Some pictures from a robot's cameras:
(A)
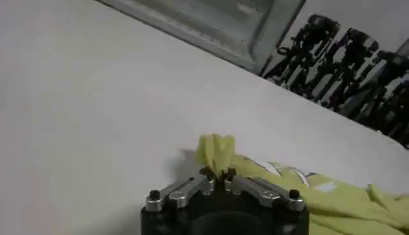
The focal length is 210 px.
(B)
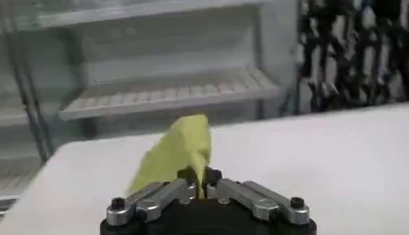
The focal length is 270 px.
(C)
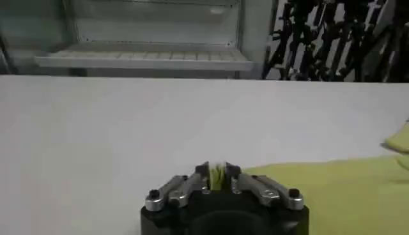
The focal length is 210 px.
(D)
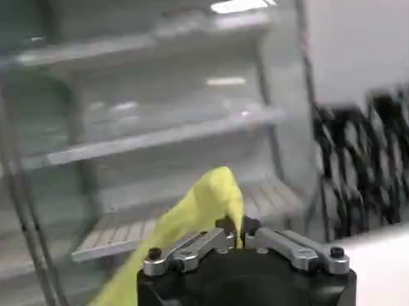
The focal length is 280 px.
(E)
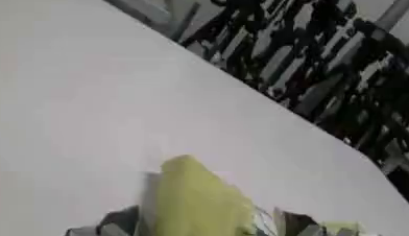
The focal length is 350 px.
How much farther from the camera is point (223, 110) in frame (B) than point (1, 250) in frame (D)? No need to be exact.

36 centimetres

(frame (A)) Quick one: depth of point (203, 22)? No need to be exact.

About 133 centimetres

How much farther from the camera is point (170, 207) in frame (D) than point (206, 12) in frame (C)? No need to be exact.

26 centimetres

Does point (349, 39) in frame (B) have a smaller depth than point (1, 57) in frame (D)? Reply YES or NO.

NO

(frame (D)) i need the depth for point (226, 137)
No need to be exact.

About 139 centimetres

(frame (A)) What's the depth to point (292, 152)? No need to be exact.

About 36 centimetres

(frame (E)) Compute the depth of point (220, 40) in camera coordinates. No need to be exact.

About 116 centimetres

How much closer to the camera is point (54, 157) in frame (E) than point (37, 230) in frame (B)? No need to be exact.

17 centimetres

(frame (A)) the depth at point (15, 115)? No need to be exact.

About 19 centimetres

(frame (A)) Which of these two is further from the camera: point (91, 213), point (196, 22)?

Point (196, 22)

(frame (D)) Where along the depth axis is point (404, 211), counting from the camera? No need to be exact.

About 131 centimetres

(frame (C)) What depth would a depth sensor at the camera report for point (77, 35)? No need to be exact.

About 102 centimetres

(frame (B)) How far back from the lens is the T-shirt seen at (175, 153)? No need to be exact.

About 22 centimetres

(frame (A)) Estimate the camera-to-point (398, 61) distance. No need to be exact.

About 118 centimetres

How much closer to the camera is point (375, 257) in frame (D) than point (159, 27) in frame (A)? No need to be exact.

45 centimetres

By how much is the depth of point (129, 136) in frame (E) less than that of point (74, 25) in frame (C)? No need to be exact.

77 centimetres

